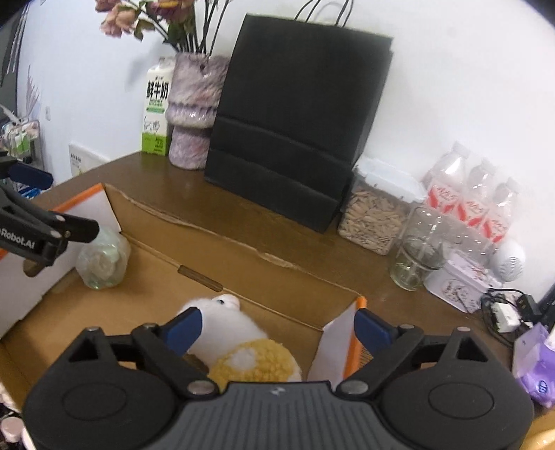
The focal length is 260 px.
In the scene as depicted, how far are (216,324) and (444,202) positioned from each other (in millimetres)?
389

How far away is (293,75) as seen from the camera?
354mm

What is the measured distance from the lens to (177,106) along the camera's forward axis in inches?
17.36

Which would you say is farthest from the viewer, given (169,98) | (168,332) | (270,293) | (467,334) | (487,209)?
(169,98)

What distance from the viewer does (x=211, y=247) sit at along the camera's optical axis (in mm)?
263

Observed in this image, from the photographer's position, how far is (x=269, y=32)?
1.111 ft

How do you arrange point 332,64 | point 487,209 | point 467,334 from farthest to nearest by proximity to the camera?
point 487,209
point 332,64
point 467,334

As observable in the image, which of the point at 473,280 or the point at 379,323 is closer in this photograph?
the point at 379,323

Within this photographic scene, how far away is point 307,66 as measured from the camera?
1.112 feet

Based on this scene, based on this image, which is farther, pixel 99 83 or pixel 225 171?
pixel 99 83

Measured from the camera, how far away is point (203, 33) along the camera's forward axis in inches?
13.90

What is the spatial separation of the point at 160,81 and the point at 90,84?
584 millimetres

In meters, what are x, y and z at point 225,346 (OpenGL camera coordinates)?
(-0.039, -0.091, -0.179)

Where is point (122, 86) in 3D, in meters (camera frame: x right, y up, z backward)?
(-0.496, 0.464, -0.650)

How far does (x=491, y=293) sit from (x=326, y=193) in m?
0.382

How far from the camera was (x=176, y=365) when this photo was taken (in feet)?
0.202

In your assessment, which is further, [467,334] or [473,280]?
[473,280]

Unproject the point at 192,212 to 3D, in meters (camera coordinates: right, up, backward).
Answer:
(-0.136, 0.021, -0.403)

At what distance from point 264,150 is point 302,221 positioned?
0.443 ft

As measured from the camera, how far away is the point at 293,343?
0.246 meters

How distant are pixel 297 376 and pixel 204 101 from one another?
463 mm

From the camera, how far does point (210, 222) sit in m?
0.395

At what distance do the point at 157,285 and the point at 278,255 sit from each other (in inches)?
6.75
